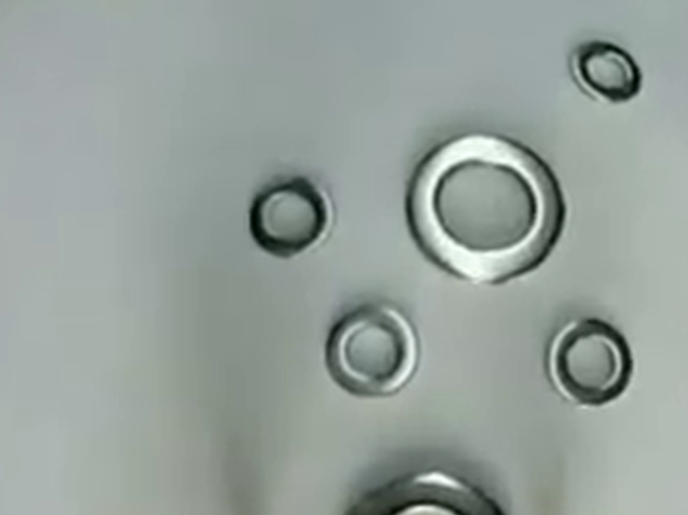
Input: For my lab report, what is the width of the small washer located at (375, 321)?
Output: Best guess: 0.019 m.
